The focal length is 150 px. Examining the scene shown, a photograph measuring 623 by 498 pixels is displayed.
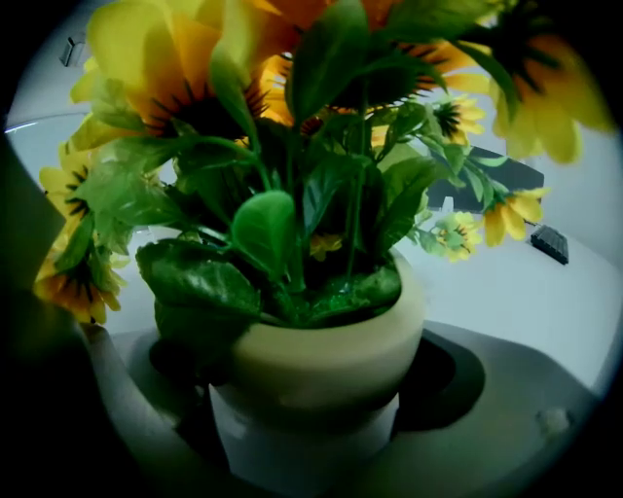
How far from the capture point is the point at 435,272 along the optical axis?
0.157m

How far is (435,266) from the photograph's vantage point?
0.549 feet

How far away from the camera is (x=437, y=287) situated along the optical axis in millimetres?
135

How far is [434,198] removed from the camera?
406mm
